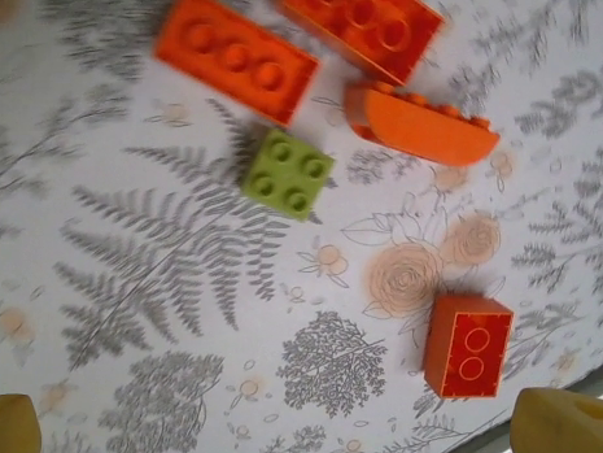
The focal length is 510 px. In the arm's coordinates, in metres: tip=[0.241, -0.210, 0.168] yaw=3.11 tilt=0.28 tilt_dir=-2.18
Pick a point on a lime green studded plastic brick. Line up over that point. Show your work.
Lime green studded plastic brick: pixel (288, 175)
Where the gripper would land: (221, 235)
Offset right in the picture ≈ 0.029 m
Offset up in the picture ≈ 0.030 m
Picture right, in the arm's axes = (cos(yaw), sin(yaw)) = (cos(3.11), sin(3.11)) = (-1.000, 0.032)
Picture up, in the arm's axes = (-sin(yaw), cos(yaw)) = (-0.032, -1.000)
Move = offset right * picture right + offset up * picture up = 0.029 * (-1.000, 0.032) + 0.030 * (-0.032, -1.000) = (-0.030, -0.029) m
Target = tip + move = (0.241, -0.210) + (-0.030, -0.029) = (0.211, -0.239) m
Length of the move = sqrt((-0.030)^2 + (-0.029)^2) = 0.042 m
Lined up before moving (within 0.02 m)? 0.042 >= 0.02, so no
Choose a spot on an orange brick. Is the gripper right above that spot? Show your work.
Orange brick: pixel (470, 332)
Where the gripper would land: (221, 235)
Offset right in the picture ≈ 0.121 m
Offset up in the picture ≈ -0.052 m
Picture right, in the arm's axes = (cos(yaw), sin(yaw)) = (cos(3.11), sin(3.11)) = (-1.000, 0.032)
Picture up, in the arm's axes = (-sin(yaw), cos(yaw)) = (-0.032, -1.000)
Move = offset right * picture right + offset up * picture up = 0.121 * (-1.000, 0.032) + (-0.052) * (-0.032, -1.000) = (-0.119, 0.056) m
Target = tip + move = (0.241, -0.210) + (-0.119, 0.056) = (0.122, -0.154) m
Length of the move = sqrt((-0.119)^2 + 0.056^2) = 0.132 m
Lined up (within 0.02 m)? 0.132 >= 0.02, so no
